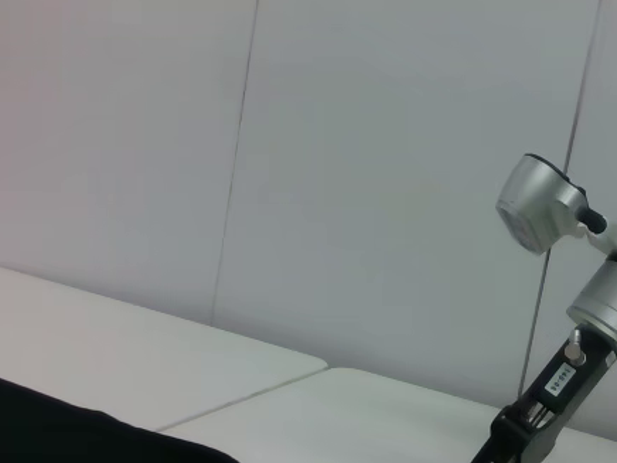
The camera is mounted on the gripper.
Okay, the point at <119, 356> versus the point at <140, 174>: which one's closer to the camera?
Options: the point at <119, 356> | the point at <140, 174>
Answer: the point at <119, 356>
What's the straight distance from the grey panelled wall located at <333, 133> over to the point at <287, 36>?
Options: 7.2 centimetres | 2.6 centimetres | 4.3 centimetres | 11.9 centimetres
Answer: 11.9 centimetres
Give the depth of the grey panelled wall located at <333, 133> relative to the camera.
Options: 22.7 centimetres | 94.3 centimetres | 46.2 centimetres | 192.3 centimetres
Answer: 94.3 centimetres
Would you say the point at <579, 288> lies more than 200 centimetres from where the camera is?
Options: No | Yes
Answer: No
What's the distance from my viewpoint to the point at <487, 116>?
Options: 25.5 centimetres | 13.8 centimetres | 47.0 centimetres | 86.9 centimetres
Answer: 86.9 centimetres
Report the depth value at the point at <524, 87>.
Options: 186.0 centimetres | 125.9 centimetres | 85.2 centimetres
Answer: 85.2 centimetres
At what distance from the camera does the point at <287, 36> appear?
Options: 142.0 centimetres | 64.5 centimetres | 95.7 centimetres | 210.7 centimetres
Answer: 95.7 centimetres
